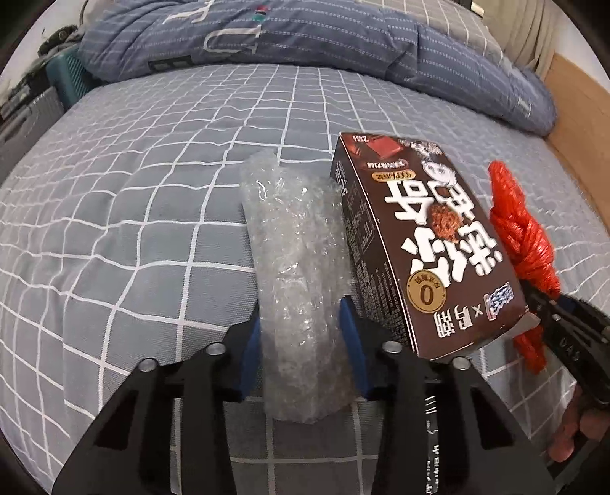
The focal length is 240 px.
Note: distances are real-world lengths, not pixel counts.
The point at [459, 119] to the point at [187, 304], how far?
632mm

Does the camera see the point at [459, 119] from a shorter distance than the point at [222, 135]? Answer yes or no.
no

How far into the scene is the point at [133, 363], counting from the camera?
93mm

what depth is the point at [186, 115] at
260mm

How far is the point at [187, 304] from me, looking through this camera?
119mm

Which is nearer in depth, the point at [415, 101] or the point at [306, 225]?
the point at [306, 225]

